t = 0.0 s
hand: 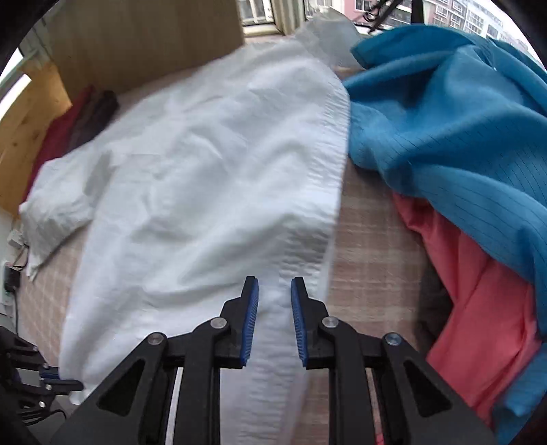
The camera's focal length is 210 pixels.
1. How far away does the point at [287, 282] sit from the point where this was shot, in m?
roughly 0.123 m
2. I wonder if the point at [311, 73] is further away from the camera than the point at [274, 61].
no
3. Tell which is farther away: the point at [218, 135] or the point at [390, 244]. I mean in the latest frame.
the point at [218, 135]
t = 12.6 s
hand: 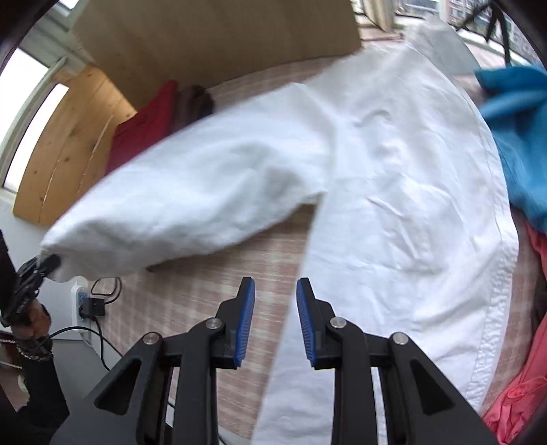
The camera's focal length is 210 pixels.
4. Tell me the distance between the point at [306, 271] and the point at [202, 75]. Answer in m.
roughly 0.413 m
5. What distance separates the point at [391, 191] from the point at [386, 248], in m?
roughly 0.047 m
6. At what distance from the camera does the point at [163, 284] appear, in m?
roughly 0.243 m
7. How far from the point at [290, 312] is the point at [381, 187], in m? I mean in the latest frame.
roughly 0.129 m
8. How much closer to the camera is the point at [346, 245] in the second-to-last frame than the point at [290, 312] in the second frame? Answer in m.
0.036 m
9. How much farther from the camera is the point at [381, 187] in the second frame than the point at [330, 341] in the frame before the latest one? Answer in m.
0.088 m
